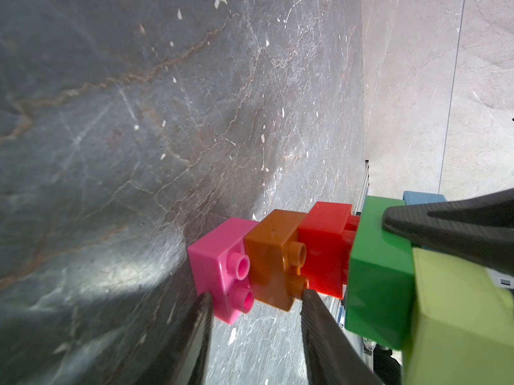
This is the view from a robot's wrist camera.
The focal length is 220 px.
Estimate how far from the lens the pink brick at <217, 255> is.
8.0 centimeters.

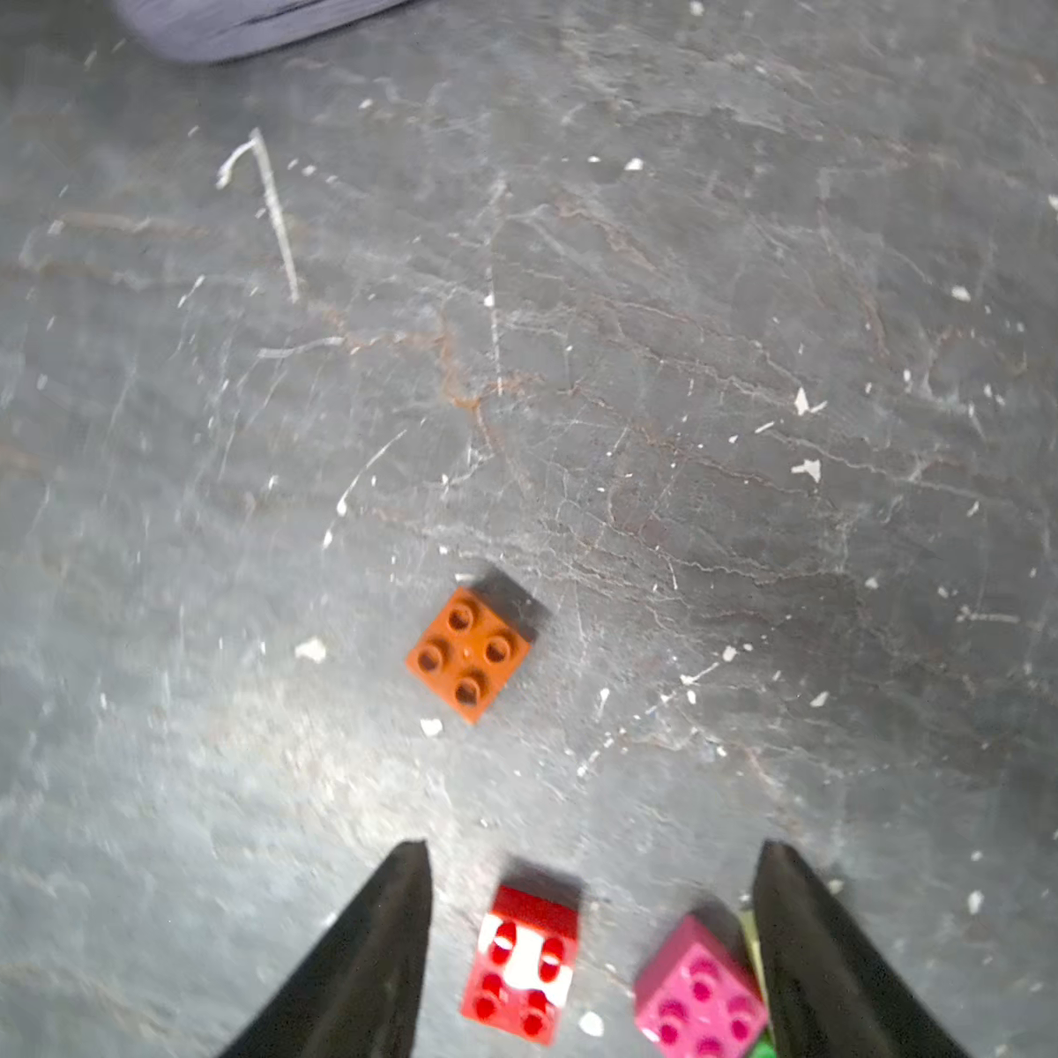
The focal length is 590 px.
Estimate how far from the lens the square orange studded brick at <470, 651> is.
20.1 centimeters.

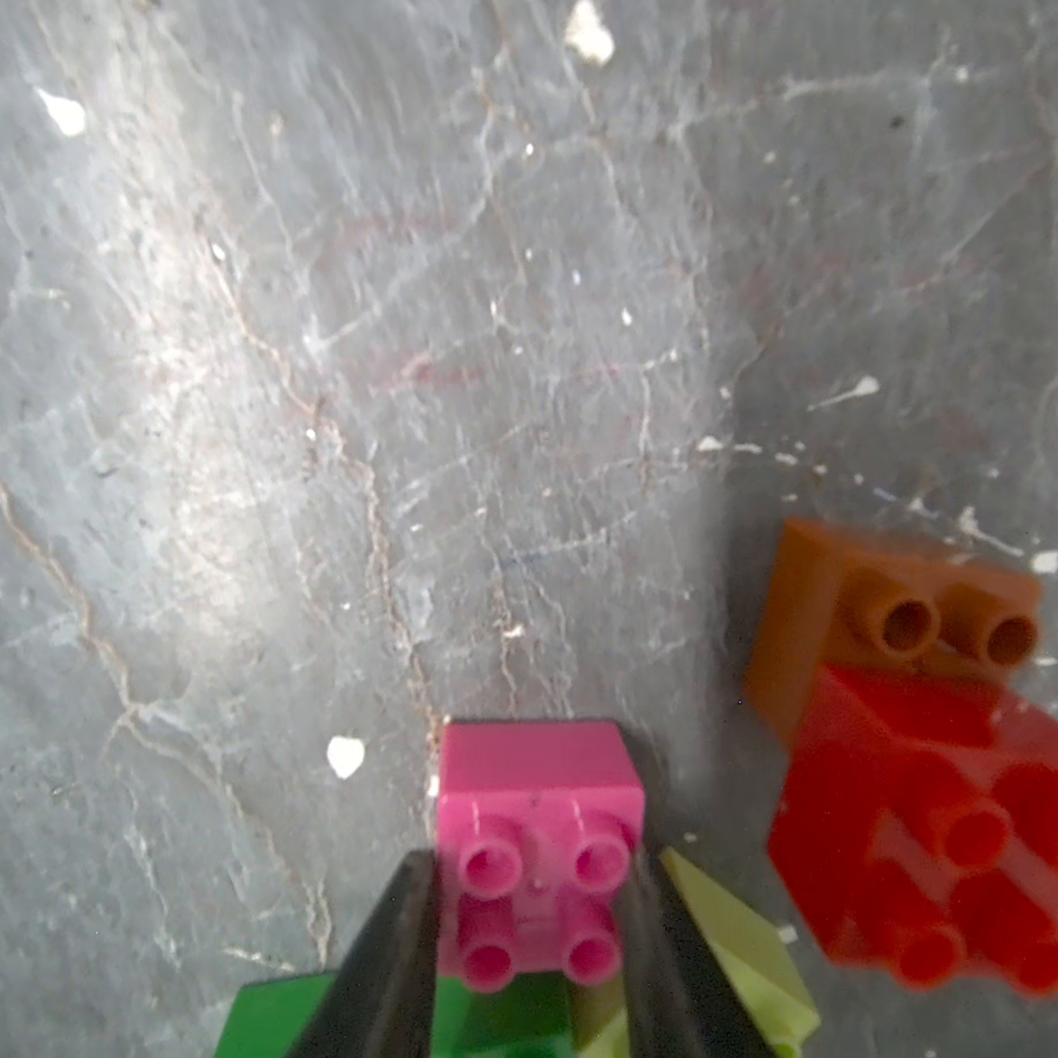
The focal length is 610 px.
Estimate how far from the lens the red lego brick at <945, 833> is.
7.2 centimeters.

